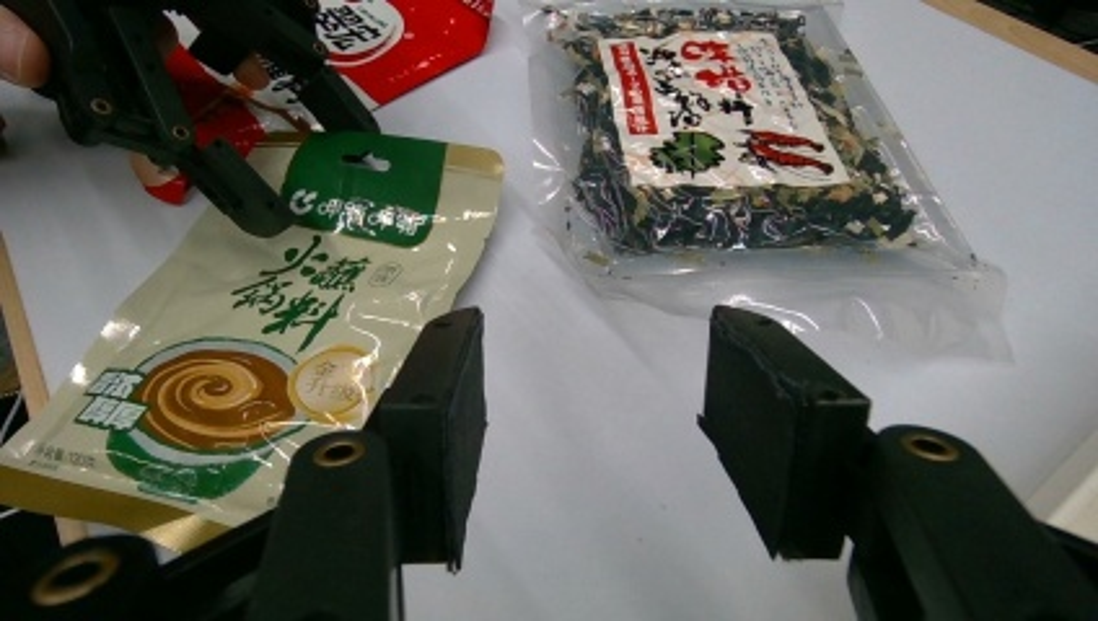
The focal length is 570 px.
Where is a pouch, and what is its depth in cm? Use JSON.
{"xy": [247, 350], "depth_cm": 19.7}
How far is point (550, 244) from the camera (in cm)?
24.5
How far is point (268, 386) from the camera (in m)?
0.188
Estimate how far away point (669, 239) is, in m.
0.230
